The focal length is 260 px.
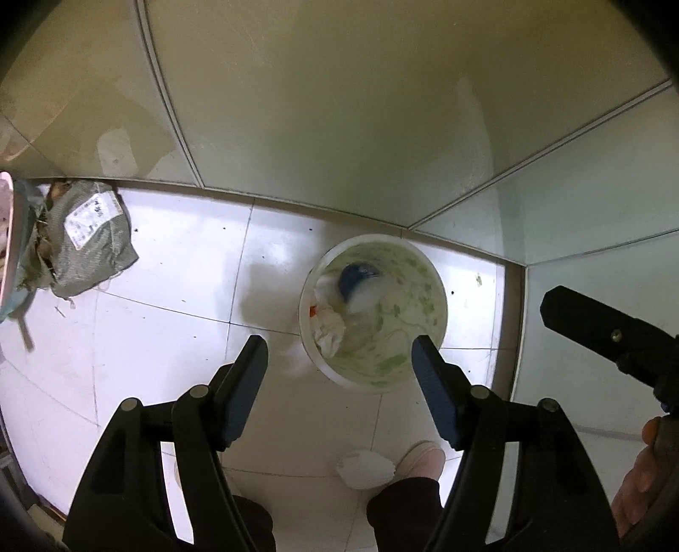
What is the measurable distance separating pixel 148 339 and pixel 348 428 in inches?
15.65

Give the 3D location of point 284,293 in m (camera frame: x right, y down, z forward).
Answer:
(-0.095, 0.033, 0.434)

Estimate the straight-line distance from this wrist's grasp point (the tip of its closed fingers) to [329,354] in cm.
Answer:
28.5

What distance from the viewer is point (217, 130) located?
222 mm

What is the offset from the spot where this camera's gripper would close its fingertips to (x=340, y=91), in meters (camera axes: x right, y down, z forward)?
(0.000, -0.175, 0.035)

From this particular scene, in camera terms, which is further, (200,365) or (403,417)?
(403,417)

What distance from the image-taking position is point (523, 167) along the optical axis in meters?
0.20

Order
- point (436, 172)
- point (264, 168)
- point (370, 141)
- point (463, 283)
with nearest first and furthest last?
point (370, 141) < point (436, 172) < point (264, 168) < point (463, 283)

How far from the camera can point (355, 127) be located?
0.686 ft

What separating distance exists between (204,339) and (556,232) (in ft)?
2.01

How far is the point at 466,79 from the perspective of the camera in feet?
0.42

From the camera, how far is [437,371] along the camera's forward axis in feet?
0.28

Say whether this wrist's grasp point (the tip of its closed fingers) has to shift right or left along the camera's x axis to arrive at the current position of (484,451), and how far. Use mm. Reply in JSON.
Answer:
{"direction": "right", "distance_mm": 36}

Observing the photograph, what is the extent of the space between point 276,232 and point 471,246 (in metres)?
0.38

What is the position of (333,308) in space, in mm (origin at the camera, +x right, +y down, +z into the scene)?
(-11, 57, 428)

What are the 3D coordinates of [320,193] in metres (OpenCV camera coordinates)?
(-0.028, -0.113, 0.359)

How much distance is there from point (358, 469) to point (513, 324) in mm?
517

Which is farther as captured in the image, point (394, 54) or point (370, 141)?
point (370, 141)

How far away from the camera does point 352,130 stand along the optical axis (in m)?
0.21

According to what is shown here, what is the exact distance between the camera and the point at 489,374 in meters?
0.53

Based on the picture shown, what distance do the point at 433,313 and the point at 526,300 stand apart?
0.35 meters

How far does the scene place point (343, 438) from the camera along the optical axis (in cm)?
42.0

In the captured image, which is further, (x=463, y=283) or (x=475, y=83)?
(x=463, y=283)

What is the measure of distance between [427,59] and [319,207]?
30.2 centimetres

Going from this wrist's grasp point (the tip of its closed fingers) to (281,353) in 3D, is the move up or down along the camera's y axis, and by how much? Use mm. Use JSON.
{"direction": "down", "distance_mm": 100}

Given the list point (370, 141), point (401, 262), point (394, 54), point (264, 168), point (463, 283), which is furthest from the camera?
point (463, 283)

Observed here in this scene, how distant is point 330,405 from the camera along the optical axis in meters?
0.42
